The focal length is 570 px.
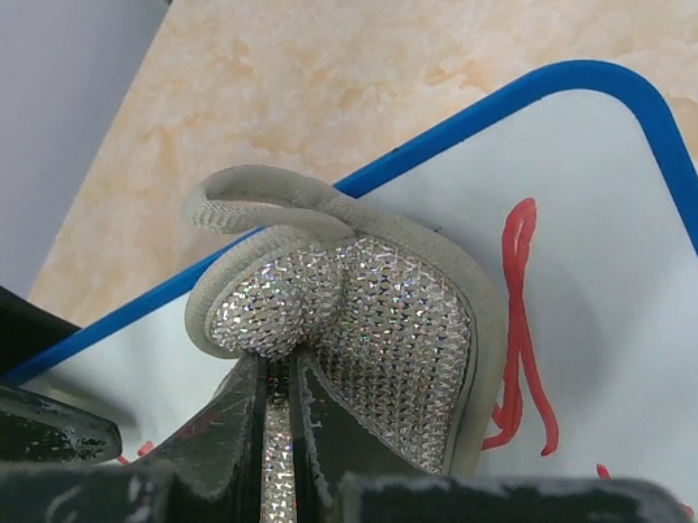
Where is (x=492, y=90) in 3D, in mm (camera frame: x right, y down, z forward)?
(83, -99, 339)

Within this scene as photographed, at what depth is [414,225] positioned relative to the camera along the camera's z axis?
5.18 inches

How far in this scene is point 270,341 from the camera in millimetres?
128

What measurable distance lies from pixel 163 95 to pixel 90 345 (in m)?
0.389

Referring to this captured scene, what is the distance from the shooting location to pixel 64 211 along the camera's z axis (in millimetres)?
563

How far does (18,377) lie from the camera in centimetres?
17.8

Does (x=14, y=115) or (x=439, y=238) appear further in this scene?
(x=14, y=115)

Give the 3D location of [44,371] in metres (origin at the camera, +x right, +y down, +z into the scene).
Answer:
(-0.099, 0.036, 0.173)

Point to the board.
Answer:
(606, 253)

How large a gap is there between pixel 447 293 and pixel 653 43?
0.246 m

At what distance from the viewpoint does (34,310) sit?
0.191m

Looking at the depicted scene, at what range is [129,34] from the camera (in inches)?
22.64

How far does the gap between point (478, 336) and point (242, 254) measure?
0.059m

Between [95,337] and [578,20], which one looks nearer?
[95,337]

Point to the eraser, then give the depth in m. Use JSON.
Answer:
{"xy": [373, 318], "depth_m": 0.132}

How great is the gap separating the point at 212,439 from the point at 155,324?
0.267 feet

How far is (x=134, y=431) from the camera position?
0.174 m

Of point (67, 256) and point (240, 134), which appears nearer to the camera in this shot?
point (240, 134)

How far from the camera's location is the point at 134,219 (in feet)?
1.514
